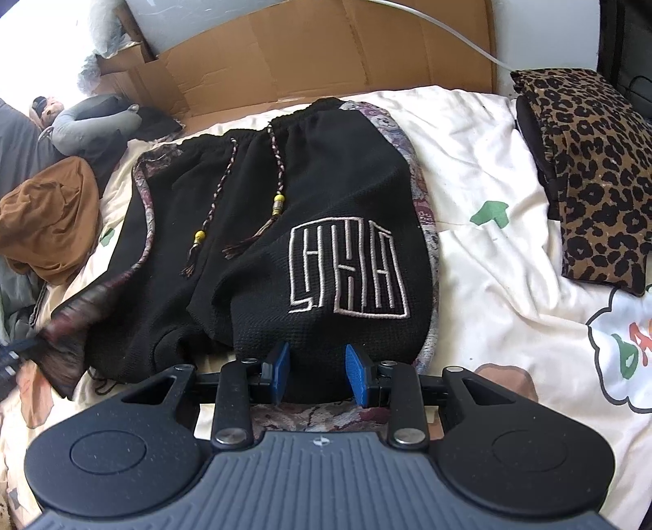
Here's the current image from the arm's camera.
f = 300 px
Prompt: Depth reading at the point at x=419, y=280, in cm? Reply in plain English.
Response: Relative to the camera, the point at x=419, y=280 sits at a depth of 21.5 cm.

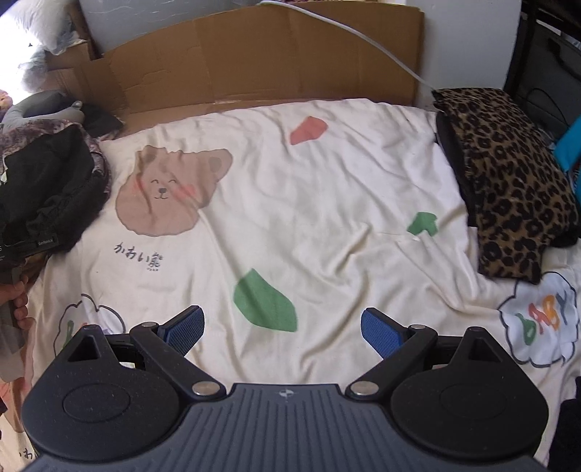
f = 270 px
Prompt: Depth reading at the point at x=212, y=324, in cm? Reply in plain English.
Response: Relative to the camera, the point at x=212, y=324 sits at a depth of 26.2 cm.

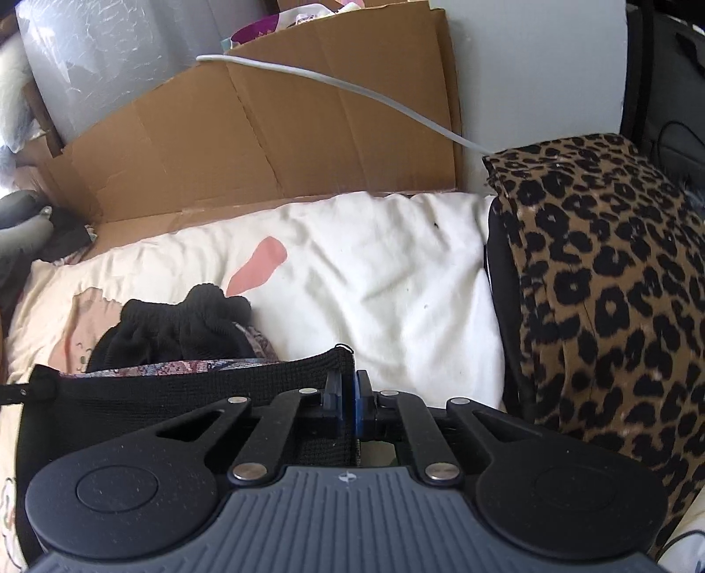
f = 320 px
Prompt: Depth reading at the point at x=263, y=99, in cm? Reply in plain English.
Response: Relative to the camera, the point at x=263, y=99 sits at a depth of 30.9 cm.

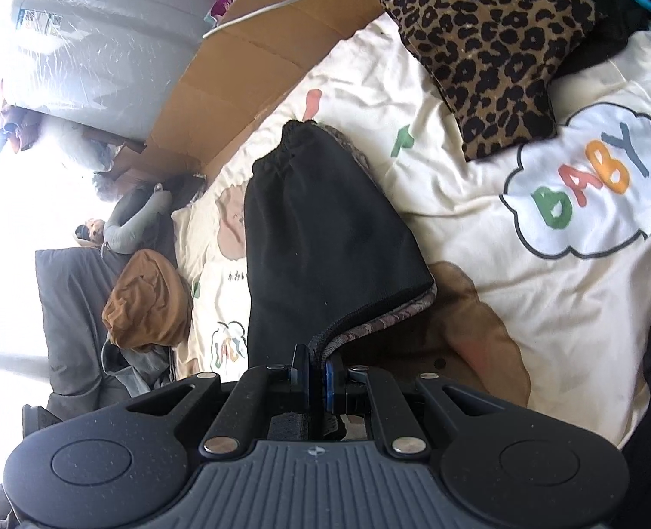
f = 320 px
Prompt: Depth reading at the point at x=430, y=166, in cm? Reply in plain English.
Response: Relative to the camera, the point at x=430, y=166 sits at a depth of 29.7 cm.

